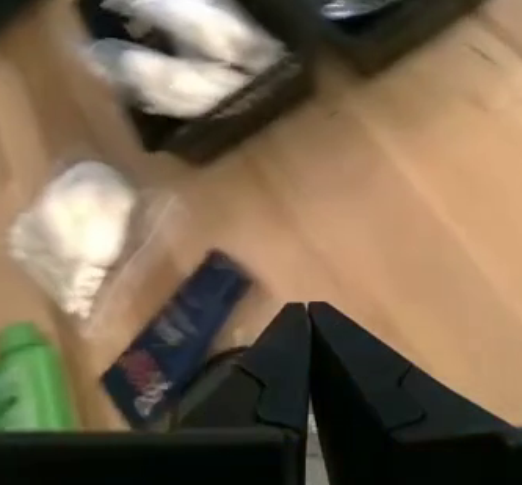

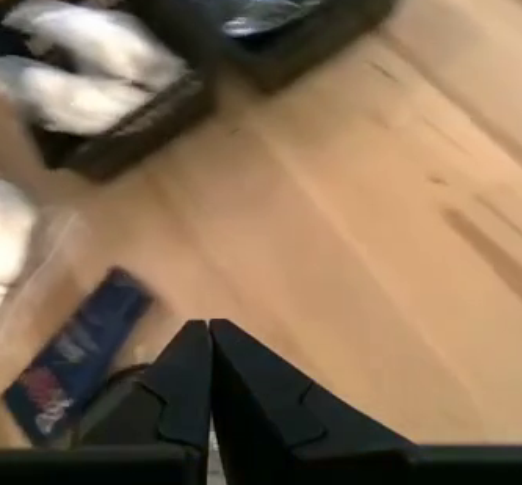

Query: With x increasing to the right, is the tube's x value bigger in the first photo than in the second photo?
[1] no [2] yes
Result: 2
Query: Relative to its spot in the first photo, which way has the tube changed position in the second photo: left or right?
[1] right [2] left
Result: 2
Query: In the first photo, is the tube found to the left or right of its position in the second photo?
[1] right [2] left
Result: 1
